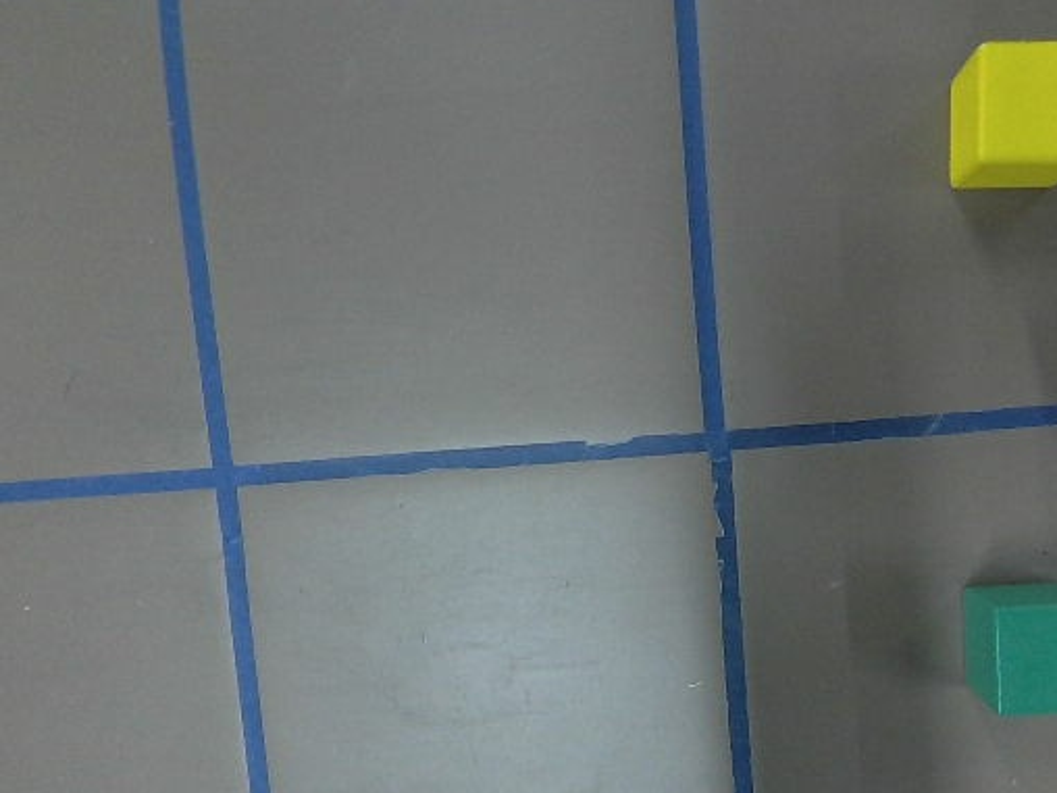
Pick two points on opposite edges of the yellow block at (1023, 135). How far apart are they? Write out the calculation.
Real size ≈ 6.0 cm
Edge pixels: (1023, 42), (1023, 186)
Size in pixels = 186 − 42 = 144 px
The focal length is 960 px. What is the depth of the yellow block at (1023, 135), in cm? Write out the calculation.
Depth = focal length × real size ÷ size in pixels = 960 × 6.0 ÷ 144 = 40.0 cm
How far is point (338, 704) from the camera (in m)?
0.476
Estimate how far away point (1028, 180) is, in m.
0.431
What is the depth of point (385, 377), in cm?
46.1
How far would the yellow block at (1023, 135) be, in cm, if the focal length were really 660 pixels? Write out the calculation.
Depth = focal length × real size ÷ size in pixels = 660 × 6.0 ÷ 144 = 27.5 cm
